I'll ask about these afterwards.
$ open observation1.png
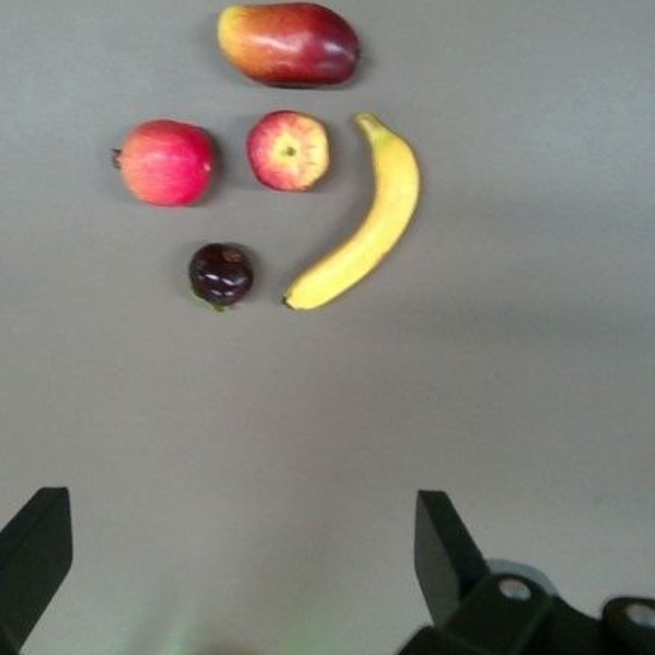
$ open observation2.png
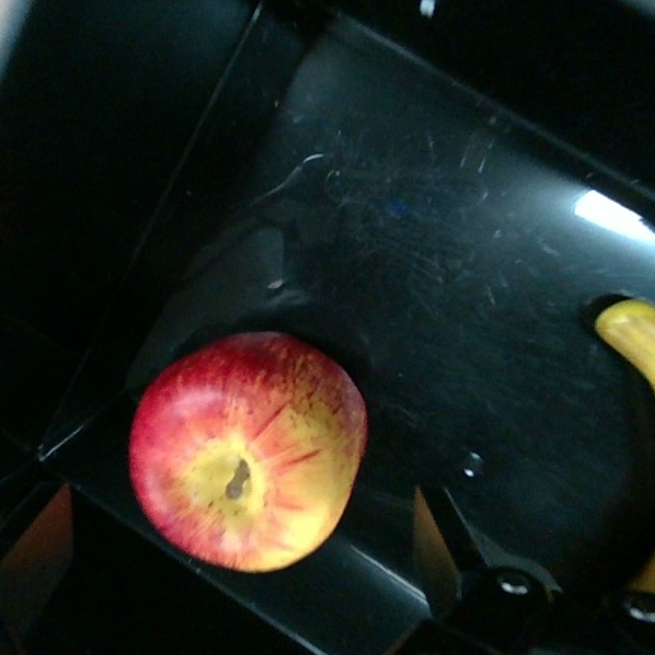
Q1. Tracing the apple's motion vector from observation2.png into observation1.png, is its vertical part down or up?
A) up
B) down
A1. A)

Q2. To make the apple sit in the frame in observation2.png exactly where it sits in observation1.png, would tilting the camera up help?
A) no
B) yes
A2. A)

